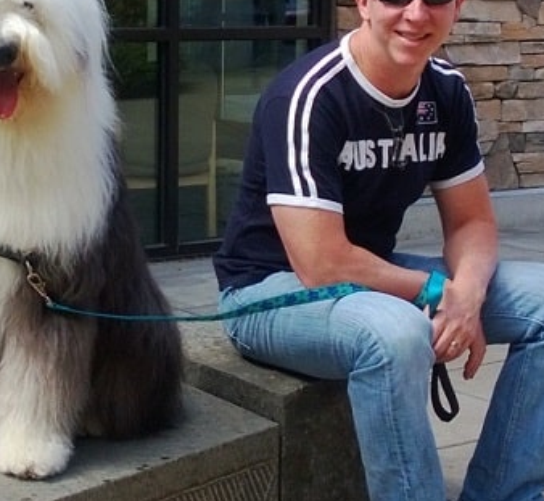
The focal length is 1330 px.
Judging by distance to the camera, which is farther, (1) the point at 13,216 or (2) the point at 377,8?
(2) the point at 377,8

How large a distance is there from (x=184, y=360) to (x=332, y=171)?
0.67 meters

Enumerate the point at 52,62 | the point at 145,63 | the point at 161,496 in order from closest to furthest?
the point at 52,62, the point at 161,496, the point at 145,63

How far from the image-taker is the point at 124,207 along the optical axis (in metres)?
3.01

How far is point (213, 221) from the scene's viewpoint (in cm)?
796

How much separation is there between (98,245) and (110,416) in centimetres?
47

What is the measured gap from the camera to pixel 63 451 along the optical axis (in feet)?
9.61

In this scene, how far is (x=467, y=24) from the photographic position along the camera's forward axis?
8.65 meters

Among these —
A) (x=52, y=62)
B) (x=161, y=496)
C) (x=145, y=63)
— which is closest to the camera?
(x=52, y=62)

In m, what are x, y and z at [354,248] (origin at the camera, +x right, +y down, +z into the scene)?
(0.21, 0.00, 3.31)

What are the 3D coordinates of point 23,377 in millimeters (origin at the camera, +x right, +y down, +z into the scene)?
(-540, 276, 2851)

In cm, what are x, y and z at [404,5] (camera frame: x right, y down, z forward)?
(33, -61, 332)

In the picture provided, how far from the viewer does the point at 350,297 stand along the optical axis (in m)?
3.22

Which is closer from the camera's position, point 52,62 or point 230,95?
point 52,62

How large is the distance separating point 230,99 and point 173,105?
51 cm

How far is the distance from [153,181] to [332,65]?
14.1 ft

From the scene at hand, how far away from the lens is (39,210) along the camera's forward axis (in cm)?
276

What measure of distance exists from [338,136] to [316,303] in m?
0.43

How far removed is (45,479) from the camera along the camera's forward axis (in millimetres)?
2894

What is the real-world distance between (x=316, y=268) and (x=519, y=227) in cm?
610

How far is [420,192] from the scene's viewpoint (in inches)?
143

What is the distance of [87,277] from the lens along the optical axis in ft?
9.37

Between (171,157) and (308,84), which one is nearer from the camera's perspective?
(308,84)
